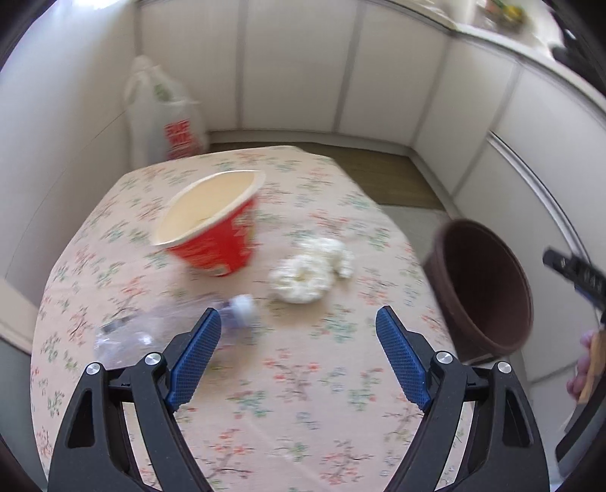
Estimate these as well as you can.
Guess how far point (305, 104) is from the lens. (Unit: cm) 81.2 cm.
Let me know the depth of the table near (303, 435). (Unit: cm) 17.9 cm.
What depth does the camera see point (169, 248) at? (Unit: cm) 20.4 cm.
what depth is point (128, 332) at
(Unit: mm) 177 mm.
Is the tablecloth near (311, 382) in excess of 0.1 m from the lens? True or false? True.
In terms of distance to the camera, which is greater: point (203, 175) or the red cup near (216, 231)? Point (203, 175).
